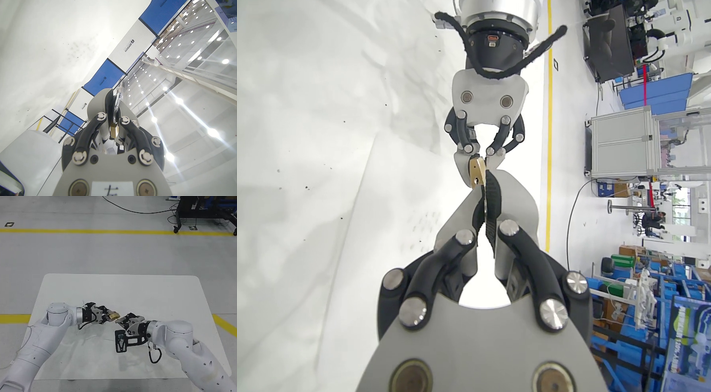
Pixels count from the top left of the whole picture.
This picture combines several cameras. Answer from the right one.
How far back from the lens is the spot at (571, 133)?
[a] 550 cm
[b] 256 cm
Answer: b
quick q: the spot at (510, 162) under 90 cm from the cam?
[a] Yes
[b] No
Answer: a
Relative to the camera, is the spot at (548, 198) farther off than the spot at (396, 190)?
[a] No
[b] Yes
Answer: b
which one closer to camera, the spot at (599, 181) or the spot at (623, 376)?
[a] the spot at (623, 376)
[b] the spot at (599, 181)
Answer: a
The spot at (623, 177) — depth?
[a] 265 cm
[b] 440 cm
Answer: a
